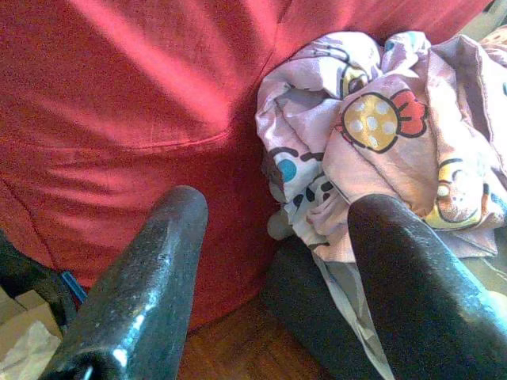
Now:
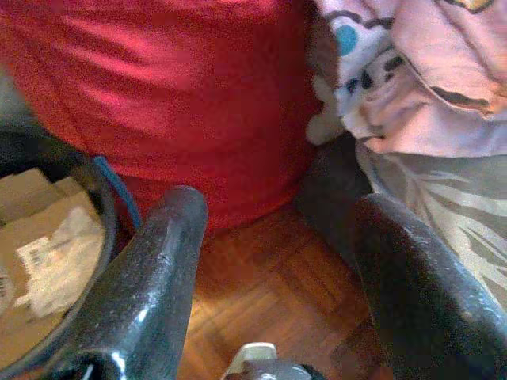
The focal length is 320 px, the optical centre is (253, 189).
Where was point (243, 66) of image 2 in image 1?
[204, 186]
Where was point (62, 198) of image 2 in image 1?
[22, 312]
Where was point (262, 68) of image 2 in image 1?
[221, 185]
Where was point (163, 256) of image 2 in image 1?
on the gripper
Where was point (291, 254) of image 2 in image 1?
[260, 351]
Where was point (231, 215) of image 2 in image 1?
[197, 315]
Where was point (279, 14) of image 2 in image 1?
[232, 146]
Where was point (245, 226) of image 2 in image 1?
[212, 324]
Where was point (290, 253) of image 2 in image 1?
[258, 350]
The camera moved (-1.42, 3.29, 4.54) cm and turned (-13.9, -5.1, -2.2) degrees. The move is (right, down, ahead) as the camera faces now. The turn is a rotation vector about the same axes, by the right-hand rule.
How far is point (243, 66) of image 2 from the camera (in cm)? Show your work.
Same point in image 1: (204, 186)
Lens distortion: small
Without the rotation = (204, 186) rotated by (13.9, 5.1, 2.2) degrees = (234, 106)
Disparity in y = 106 - 66 = 40 px
Pixels from centre = 106 - 189 = -83 px
Depth = (focal length * move down - pixels from centre * move ahead) / disparity = (320 * 3.29 - (-83) * 4.54) / 40 = (1052.8 - (-376.82)) / 40 = 1429.62 / 40 = 35.7 cm
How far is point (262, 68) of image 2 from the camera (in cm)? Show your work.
Same point in image 1: (221, 185)
Lens distortion: small
Without the rotation = (221, 185) rotated by (13.9, 5.1, 2.2) degrees = (251, 105)
Disparity in y = 105 - 68 = 37 px
Pixels from centre = 105 - 189 = -84 px
Depth = (focal length * move down - pixels from centre * move ahead) / disparity = (320 * 3.29 - (-84) * 4.54) / 37 = (1052.8 - (-381.36)) / 37 = 1434.16 / 37 = 38.8 cm
